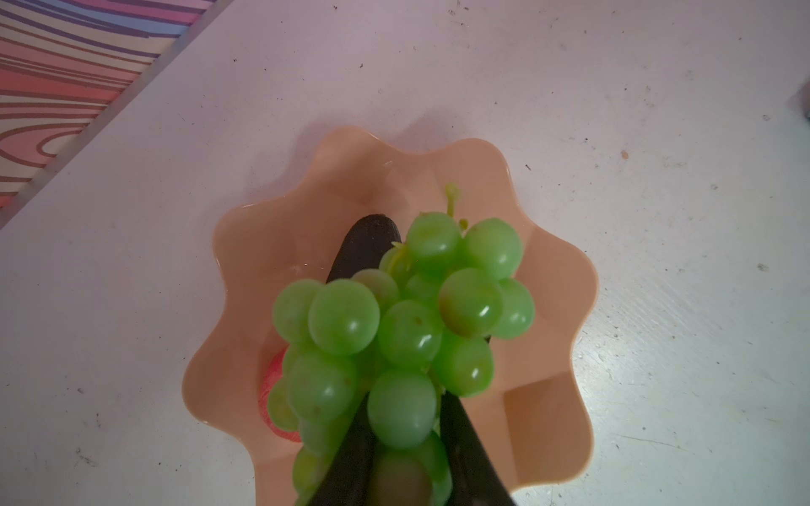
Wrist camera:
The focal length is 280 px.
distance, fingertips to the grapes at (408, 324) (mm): 36
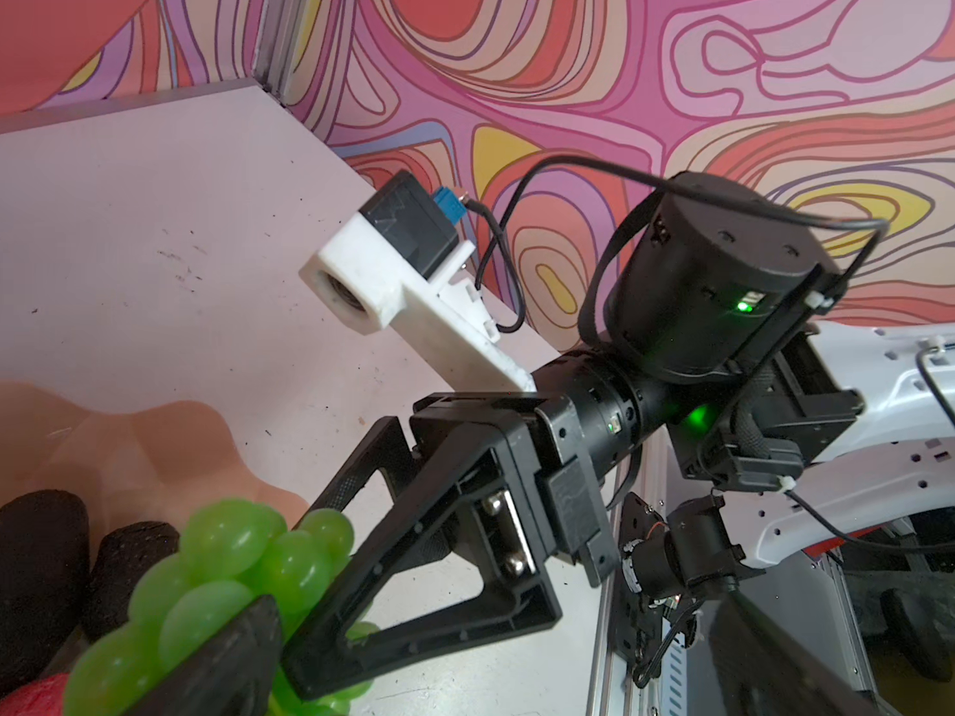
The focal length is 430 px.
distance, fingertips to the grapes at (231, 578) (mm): 60
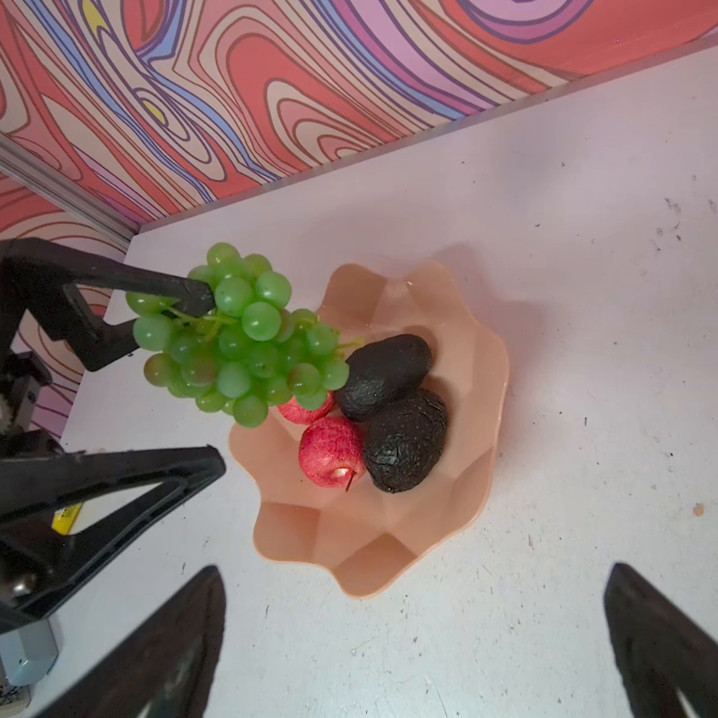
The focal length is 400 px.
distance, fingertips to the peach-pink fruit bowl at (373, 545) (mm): 232
